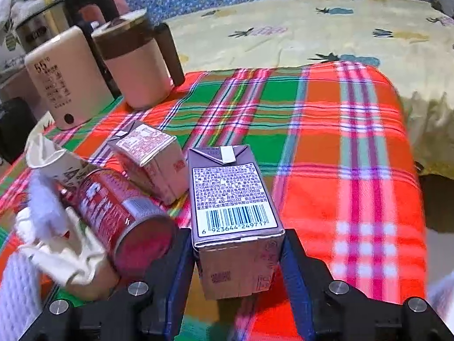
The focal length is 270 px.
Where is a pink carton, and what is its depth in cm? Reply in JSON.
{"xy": [149, 156], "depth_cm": 20.0}
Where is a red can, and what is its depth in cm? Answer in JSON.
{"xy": [123, 217], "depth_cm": 15.8}
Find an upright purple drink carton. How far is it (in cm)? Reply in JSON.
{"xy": [235, 217], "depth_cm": 11.2}
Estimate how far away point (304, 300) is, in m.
0.08
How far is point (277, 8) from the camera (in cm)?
102.6
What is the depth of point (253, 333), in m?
0.14
